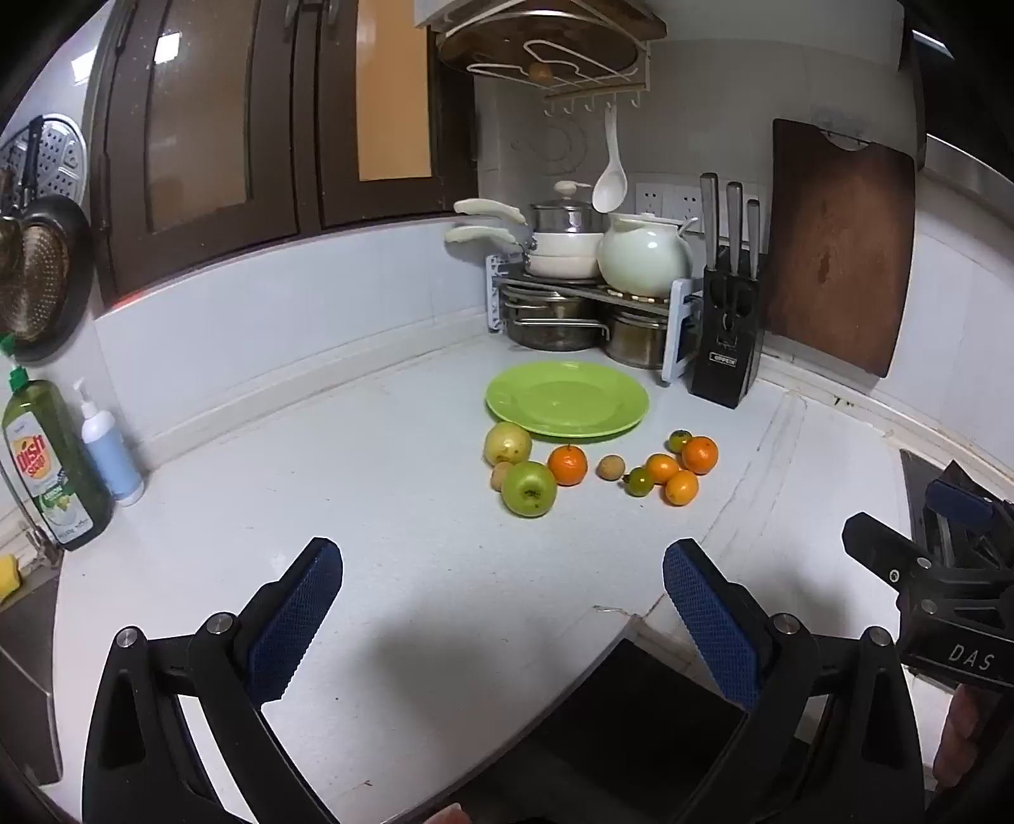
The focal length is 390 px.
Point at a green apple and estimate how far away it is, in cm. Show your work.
Location: (530, 485)
Opposite edges: (525, 516), (533, 461)
Span in the image = sqrt((533 - 525)**2 + (516 - 461)**2) = 56 px
Physical span ~ 5.0 cm
Distance from the camera = focal length * physical span / span in the image = 390 * 5.0 / 56 = 34.8 cm
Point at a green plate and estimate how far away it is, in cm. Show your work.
Location: (558, 399)
Opposite edges: (485, 397), (648, 401)
Span in the image = sqrt((648 - 485)**2 + (401 - 397)**2) = 163 px
Physical span ~ 22.0 cm
Distance from the camera = focal length * physical span / span in the image = 390 * 22.0 / 163 = 52.6 cm
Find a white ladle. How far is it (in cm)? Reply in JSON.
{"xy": [610, 190], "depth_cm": 58.1}
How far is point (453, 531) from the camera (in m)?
0.342
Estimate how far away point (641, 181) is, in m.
0.626
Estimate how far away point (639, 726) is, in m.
0.195
